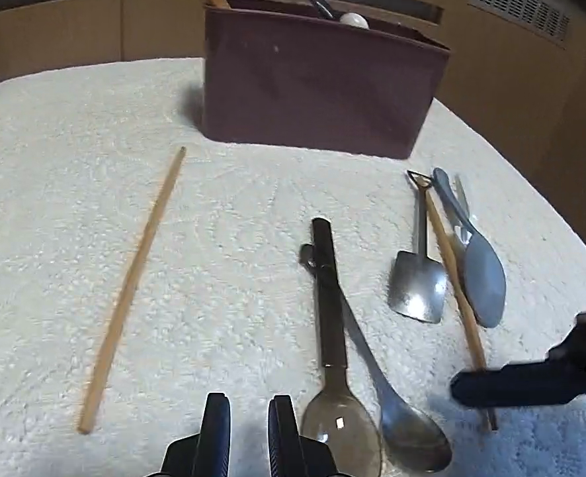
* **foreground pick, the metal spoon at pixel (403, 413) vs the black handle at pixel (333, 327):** the metal spoon
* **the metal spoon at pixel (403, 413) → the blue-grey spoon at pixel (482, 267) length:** 0.107 metres
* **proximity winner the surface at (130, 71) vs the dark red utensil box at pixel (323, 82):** the dark red utensil box at pixel (323, 82)
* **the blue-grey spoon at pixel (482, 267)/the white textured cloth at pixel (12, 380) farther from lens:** the blue-grey spoon
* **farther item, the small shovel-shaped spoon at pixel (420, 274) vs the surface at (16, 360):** the small shovel-shaped spoon at pixel (420, 274)
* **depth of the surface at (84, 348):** 0.153 metres
